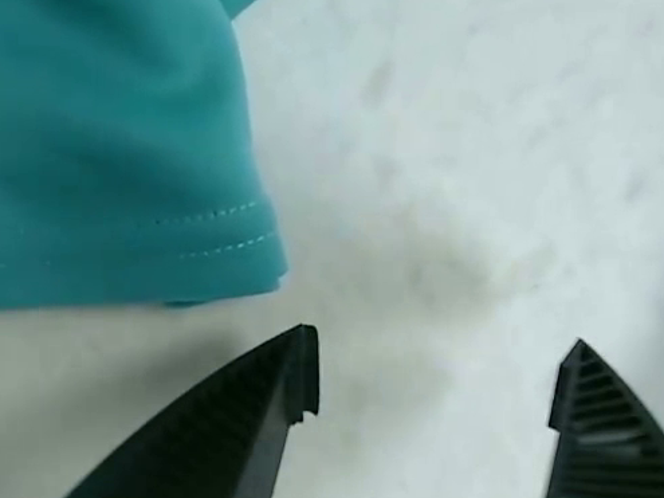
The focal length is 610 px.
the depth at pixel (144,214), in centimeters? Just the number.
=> 13.6
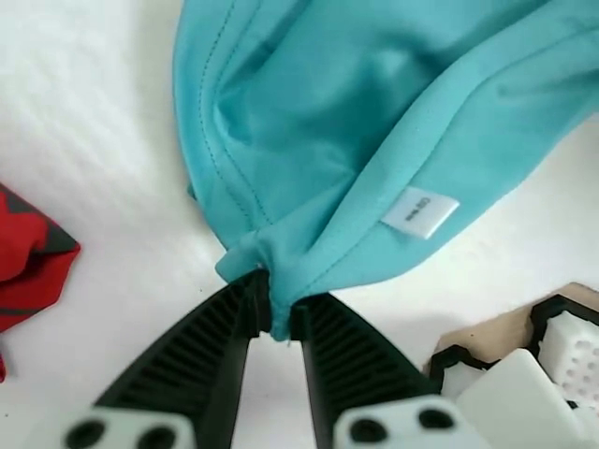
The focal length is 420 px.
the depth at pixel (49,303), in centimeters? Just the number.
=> 16.9
